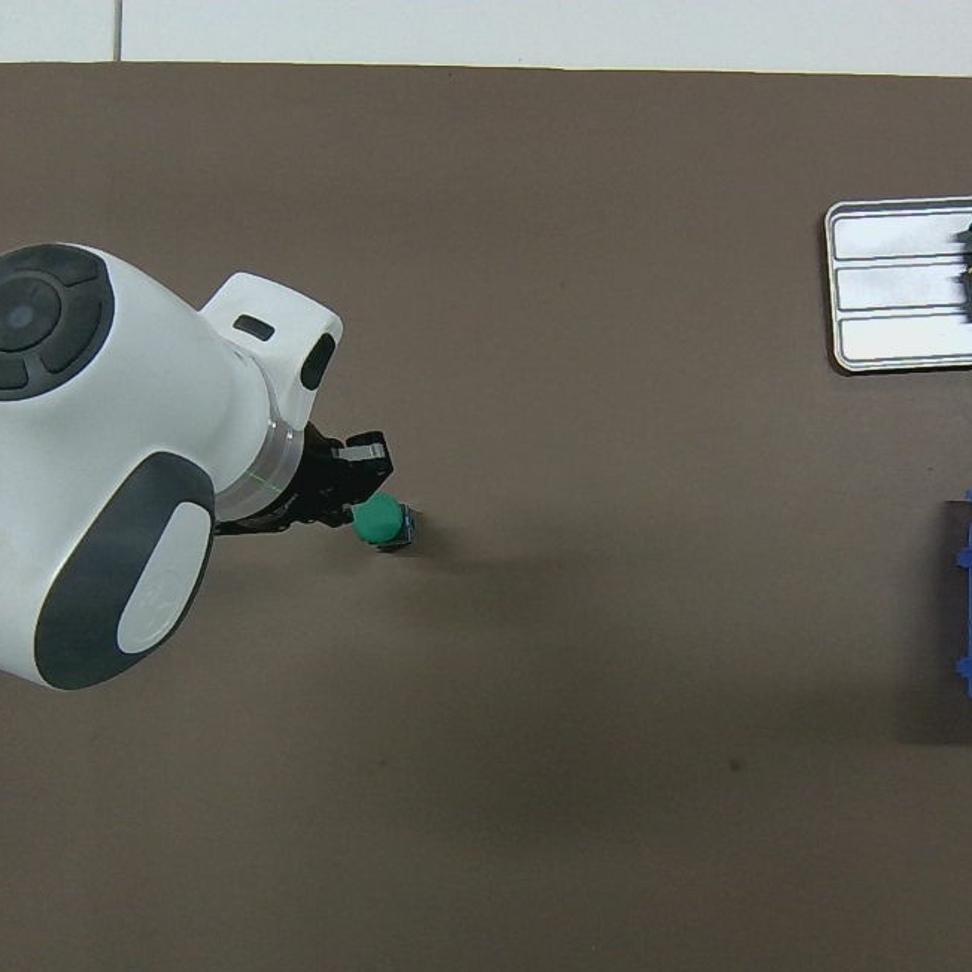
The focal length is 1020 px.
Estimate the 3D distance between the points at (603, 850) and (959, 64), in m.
0.74
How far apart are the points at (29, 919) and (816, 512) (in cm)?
71.6
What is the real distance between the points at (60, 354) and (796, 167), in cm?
68.7
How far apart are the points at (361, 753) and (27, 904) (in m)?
0.29
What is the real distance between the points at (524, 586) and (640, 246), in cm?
30.8
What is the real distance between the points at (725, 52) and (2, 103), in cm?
62.7
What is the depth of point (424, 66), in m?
0.89
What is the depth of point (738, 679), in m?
0.84
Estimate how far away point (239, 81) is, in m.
0.88
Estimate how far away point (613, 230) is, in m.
0.88
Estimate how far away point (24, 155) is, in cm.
88.0
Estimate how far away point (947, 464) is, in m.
0.86
